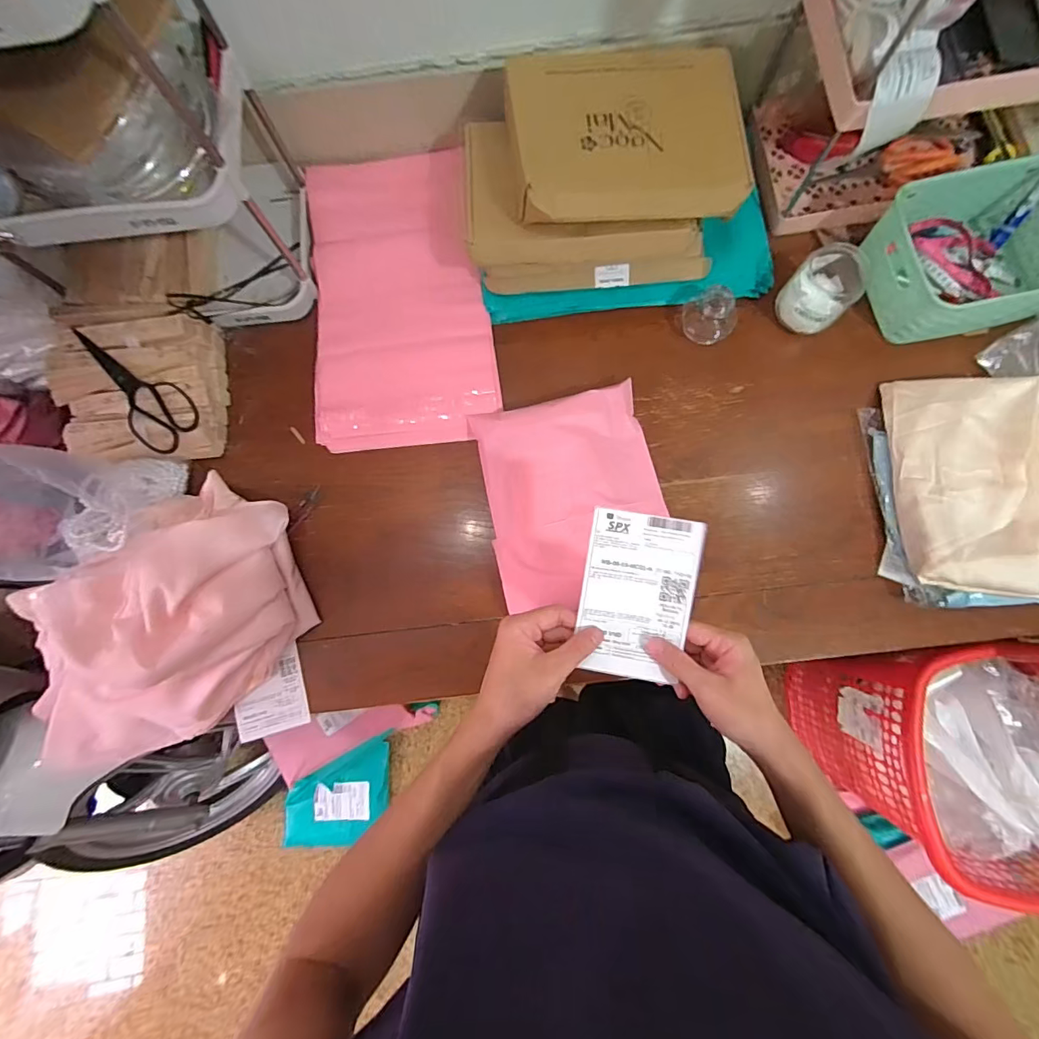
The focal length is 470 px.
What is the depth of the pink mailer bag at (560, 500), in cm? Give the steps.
Endpoints: (527, 407), (576, 609)
Real size ≈ 29.2 cm
Size in the image = sqrt((576 - 527)^2 + (609 - 407)^2) = 208 px
Distance from the camera = focal length * real size / size in the image = 470 * 29.2 / 208 = 66.0 cm
